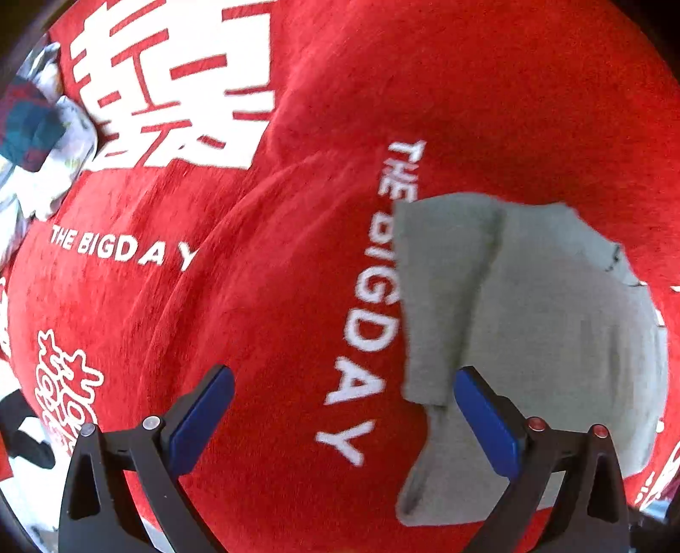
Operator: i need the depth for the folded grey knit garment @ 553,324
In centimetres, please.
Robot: about 15.8 cm
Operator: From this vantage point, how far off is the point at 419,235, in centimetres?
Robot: about 19.3 cm
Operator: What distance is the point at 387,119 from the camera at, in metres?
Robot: about 0.215 m
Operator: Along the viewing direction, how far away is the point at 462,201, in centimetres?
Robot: about 21.3 cm
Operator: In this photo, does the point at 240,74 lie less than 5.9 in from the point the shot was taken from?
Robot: no
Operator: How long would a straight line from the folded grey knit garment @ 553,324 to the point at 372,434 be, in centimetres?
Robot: about 16.6 cm
